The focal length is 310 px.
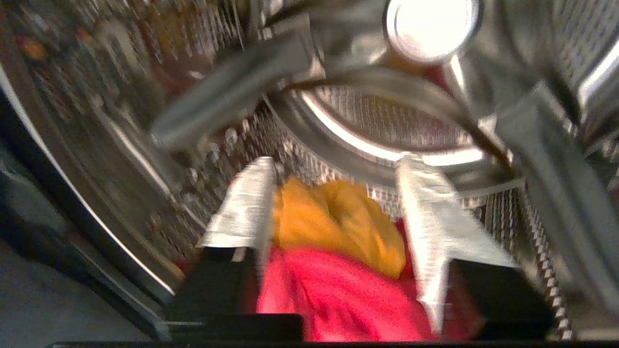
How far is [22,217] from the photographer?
17.2 centimetres

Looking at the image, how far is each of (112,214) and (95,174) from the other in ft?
0.103

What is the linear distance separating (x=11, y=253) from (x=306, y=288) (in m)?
0.170

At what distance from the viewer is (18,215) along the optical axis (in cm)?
17.1

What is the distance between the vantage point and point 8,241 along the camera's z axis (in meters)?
0.167

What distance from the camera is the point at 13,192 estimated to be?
0.553 feet

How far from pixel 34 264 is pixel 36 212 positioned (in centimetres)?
2.9

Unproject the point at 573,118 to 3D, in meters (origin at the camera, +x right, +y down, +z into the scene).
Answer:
(0.334, -0.071, 0.390)

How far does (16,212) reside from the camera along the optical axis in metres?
0.171

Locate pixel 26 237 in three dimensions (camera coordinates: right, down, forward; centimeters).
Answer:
(-16.1, 3.6, 17.4)

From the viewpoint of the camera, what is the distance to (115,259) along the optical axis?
0.213 meters

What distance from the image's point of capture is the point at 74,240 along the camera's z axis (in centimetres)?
19.6

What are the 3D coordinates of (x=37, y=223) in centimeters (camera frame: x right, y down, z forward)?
(-16.0, 2.9, 17.9)

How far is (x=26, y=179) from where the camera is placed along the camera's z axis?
0.570ft

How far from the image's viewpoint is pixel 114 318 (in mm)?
201

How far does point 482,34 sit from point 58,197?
49.0 centimetres

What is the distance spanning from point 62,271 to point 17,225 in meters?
0.036
